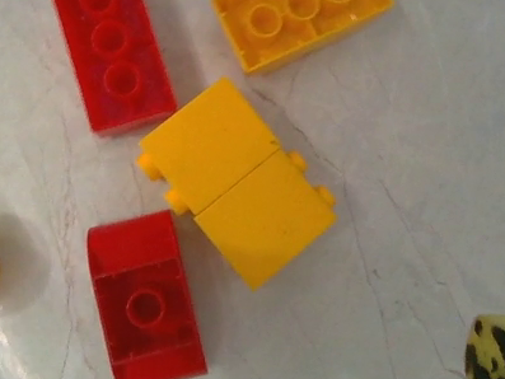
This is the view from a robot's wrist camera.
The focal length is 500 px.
Along the camera's left-right direction, which way would the red lego @ x=135, y=261 have to move to get closer to the yellow brick @ x=274, y=214: right or left?

Right.

If you listed the objects in the order a Hebrew reader scans a line, which comes first, the red lego @ x=135, y=261 or the yellow lego @ x=304, y=4?

The yellow lego.

